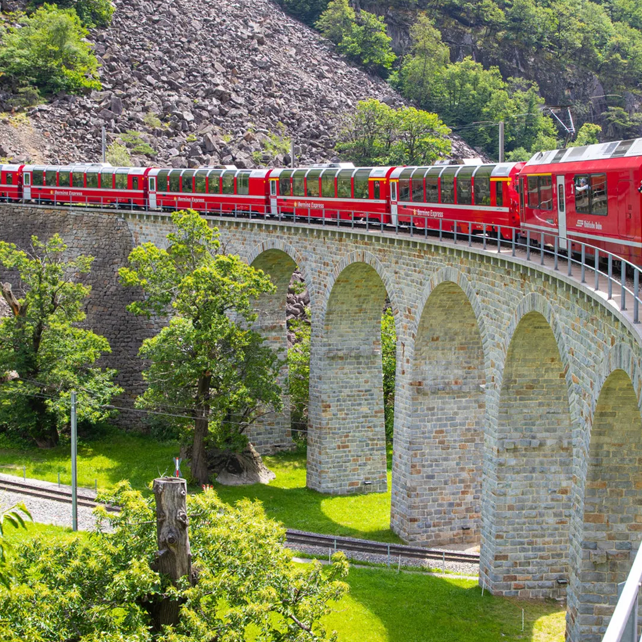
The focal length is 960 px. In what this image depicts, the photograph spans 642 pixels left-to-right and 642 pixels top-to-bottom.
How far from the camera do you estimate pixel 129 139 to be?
63.6 metres

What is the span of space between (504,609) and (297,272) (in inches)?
1208

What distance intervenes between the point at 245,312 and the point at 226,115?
136ft

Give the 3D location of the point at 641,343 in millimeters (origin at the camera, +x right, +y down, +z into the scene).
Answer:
(3672, 260, 10900)

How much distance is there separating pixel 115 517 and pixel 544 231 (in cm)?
939

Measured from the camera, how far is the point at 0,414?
36.8 metres

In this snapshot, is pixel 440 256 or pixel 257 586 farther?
pixel 440 256

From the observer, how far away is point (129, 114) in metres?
67.1

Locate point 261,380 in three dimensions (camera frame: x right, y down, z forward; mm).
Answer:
(-2008, 1990, 32660)

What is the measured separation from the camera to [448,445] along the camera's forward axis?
27.9 meters

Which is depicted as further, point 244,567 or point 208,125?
point 208,125

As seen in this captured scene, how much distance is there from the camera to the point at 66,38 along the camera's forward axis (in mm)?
70314

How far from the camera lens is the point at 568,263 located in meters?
17.7

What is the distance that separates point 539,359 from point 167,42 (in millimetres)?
65475

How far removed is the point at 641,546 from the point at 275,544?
12.2m

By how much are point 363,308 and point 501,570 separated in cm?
1161

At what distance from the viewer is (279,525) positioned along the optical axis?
18.1 metres

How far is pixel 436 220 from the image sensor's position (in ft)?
91.1

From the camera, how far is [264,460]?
3798 centimetres

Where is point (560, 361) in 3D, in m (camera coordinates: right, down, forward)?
(5.48, 0.93, 21.91)

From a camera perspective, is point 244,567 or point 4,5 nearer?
point 244,567

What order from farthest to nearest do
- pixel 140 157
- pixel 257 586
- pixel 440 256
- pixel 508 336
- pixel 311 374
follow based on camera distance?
pixel 140 157 > pixel 311 374 > pixel 440 256 > pixel 508 336 > pixel 257 586

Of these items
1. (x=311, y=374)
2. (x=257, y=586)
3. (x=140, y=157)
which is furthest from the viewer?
(x=140, y=157)
